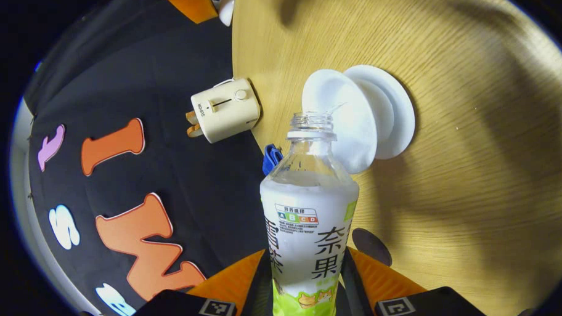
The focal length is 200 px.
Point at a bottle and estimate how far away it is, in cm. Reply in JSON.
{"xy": [307, 186], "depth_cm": 9.8}
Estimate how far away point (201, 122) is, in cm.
42.7
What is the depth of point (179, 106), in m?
0.608
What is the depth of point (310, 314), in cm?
11.3
